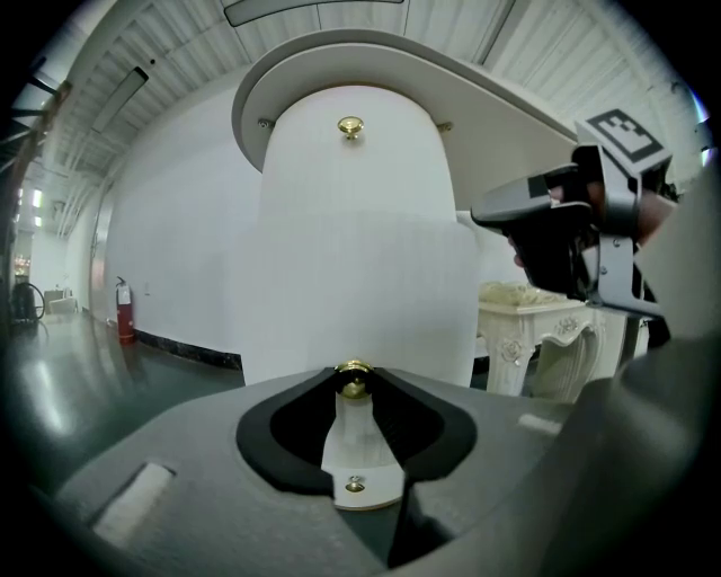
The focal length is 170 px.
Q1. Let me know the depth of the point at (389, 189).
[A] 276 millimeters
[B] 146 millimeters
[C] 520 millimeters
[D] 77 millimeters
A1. [B] 146 millimeters

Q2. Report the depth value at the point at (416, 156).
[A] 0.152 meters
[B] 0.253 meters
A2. [A] 0.152 meters

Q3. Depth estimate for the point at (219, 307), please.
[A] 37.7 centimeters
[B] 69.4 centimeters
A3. [B] 69.4 centimeters

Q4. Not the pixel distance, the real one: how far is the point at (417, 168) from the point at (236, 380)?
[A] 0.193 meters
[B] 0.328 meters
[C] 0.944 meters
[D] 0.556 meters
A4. [C] 0.944 meters

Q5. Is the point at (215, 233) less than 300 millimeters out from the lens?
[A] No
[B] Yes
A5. [A] No

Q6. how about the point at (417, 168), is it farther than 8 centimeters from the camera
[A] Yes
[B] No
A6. [A] Yes

